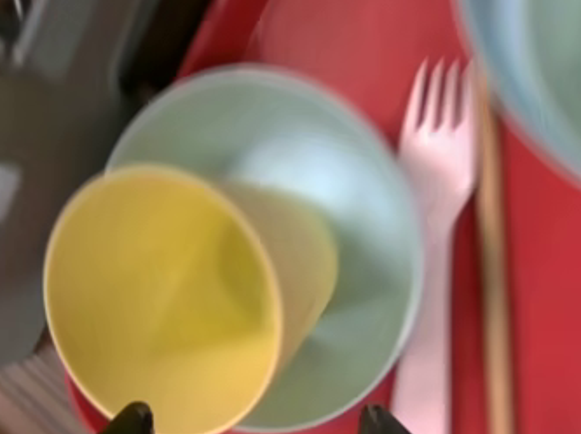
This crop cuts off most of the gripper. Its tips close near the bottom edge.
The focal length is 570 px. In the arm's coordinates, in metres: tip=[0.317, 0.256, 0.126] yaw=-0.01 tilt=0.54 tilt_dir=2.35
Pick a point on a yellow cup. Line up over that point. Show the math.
Yellow cup: pixel (164, 297)
Spot straight below the gripper: (390, 298)
Offset right in the image ≈ -0.069 m
Offset up in the image ≈ 0.003 m
Image right, in the arm's axes = (cos(yaw), sin(yaw)) = (cos(-0.01), sin(-0.01)) = (1.000, -0.010)
Image up, in the arm's axes = (-sin(yaw), cos(yaw)) = (0.010, 1.000)
Move = offset right × image right + offset up × image up = -0.069 × (1.000, -0.010) + 0.003 × (0.010, 1.000) = (-0.069, 0.004) m
Goal = tip + move = (0.317, 0.256) + (-0.069, 0.004) = (0.248, 0.260) m
Distance to move = √((-0.069)² + 0.004²) = 0.069 m
Lined up already (within 0.02 m)? 0.069 ≥ 0.02, so no
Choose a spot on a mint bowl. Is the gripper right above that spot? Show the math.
Mint bowl: pixel (356, 260)
Spot straight below the gripper: (390, 298)
Offset right in the image ≈ -0.013 m
Offset up in the image ≈ 0.013 m
Image right, in the arm's axes = (cos(yaw), sin(yaw)) = (cos(-0.01), sin(-0.01)) = (1.000, -0.010)
Image up, in the arm's axes = (-sin(yaw), cos(yaw)) = (0.010, 1.000)
Move = offset right × image right + offset up × image up = -0.013 × (1.000, -0.010) + 0.013 × (0.010, 1.000) = (-0.013, 0.013) m
Goal = tip + move = (0.317, 0.256) + (-0.013, 0.013) = (0.304, 0.269) m
Distance to move = √((-0.013)² + 0.013²) = 0.018 m
Lined up (within 0.02 m)? 0.018 < 0.02, so yes
